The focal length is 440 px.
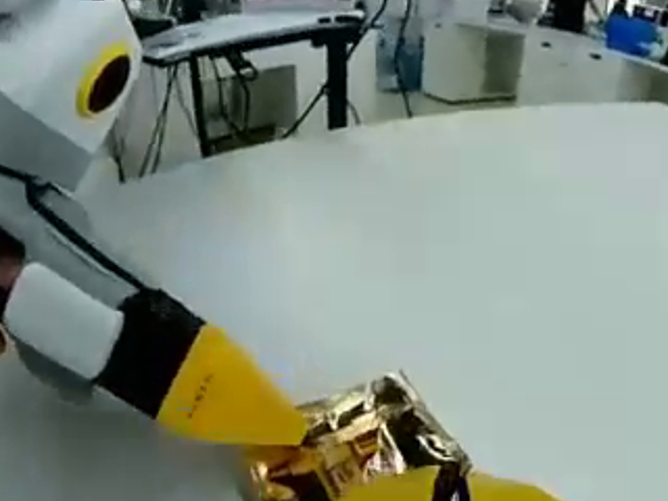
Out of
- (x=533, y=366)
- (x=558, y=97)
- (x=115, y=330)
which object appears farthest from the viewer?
(x=558, y=97)

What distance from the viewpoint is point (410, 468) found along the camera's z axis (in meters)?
0.125

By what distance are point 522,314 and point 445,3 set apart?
3.715 m

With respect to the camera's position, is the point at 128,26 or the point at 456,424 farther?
the point at 456,424

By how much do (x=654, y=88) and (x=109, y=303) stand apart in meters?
2.779

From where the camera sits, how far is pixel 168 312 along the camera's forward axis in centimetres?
12.1

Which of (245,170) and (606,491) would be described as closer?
(606,491)

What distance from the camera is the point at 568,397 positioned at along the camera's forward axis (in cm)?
16.4

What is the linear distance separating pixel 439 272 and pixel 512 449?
0.124 meters

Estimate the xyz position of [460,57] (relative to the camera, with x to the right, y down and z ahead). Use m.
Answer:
(0.941, -1.590, 3.255)

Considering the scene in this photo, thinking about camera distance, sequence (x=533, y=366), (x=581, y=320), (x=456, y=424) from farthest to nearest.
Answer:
(x=581, y=320) → (x=533, y=366) → (x=456, y=424)

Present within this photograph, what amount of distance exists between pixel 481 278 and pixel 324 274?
0.092m

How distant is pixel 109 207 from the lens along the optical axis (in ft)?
1.252

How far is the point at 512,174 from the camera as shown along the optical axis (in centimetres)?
37.8

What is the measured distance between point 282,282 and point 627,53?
8.625 feet

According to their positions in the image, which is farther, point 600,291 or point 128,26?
point 600,291

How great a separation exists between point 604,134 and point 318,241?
447 mm

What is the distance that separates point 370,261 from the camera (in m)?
0.269

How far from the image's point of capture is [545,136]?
47.7 centimetres

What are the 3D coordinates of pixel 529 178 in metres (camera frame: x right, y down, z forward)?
(0.172, -0.067, 0.366)

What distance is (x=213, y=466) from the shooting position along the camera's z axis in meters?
0.157

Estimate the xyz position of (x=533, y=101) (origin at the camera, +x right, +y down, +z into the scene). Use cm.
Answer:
(122.9, -99.2, 252.7)

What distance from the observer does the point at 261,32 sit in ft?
1.487
